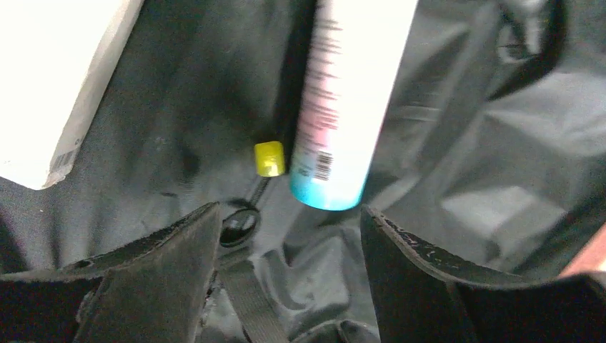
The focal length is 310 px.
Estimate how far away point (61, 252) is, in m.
0.16
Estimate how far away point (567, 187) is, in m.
0.22
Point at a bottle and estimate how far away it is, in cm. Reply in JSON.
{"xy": [360, 28], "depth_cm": 13.7}
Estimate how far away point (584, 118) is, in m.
0.21
